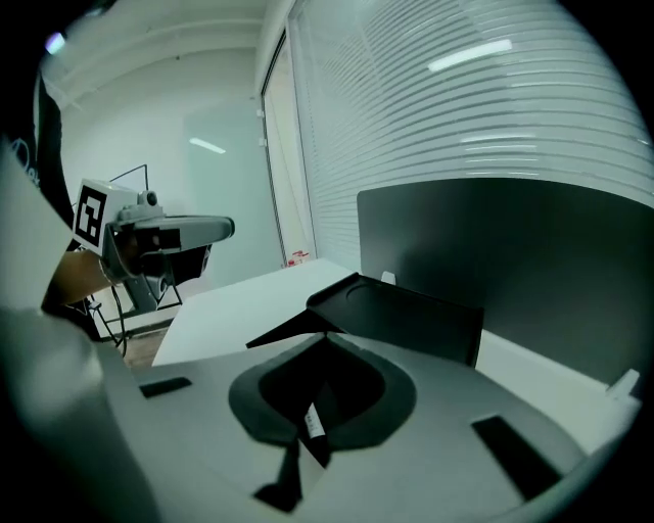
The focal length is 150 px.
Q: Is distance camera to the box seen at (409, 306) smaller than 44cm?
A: yes
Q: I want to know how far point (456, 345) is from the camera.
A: 12.9cm or so.
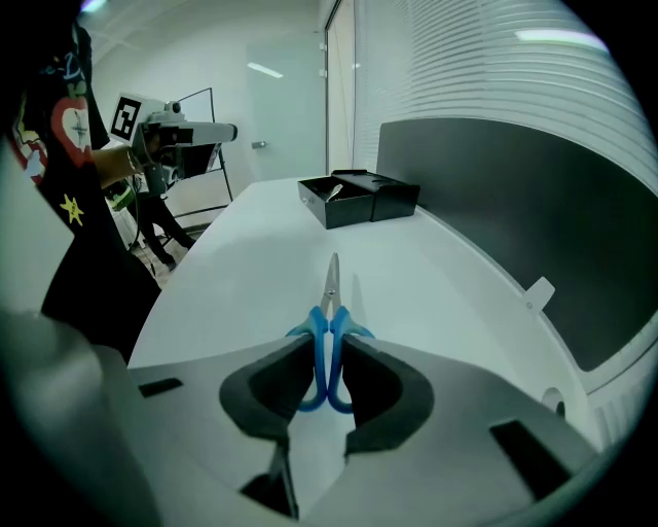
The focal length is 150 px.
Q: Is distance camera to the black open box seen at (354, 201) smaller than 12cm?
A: no
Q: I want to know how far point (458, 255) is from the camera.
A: 24.5cm or so.
